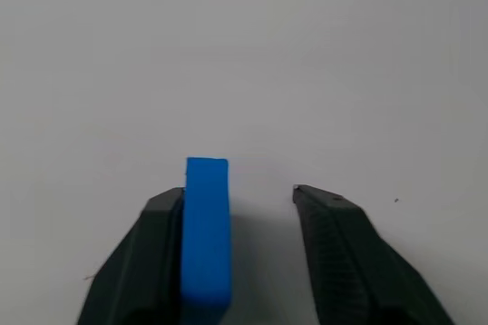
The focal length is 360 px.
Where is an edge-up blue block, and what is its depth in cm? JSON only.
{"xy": [206, 239], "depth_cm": 7.5}
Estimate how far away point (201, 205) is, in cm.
8.1
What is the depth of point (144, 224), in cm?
7.1
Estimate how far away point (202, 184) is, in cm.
8.4
